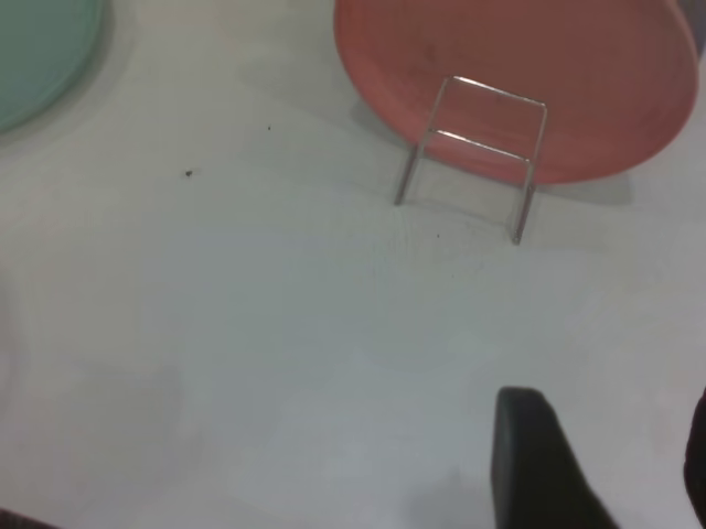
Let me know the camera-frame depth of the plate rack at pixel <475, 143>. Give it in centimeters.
46.0 centimeters.

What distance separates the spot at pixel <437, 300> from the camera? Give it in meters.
0.447 meters.

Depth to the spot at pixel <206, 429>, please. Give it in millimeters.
424 millimeters.

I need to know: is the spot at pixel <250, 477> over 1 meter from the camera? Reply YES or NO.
NO.

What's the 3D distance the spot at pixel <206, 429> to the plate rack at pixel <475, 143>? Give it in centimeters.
25.9 centimeters.

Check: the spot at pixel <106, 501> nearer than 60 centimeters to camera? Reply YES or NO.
YES.

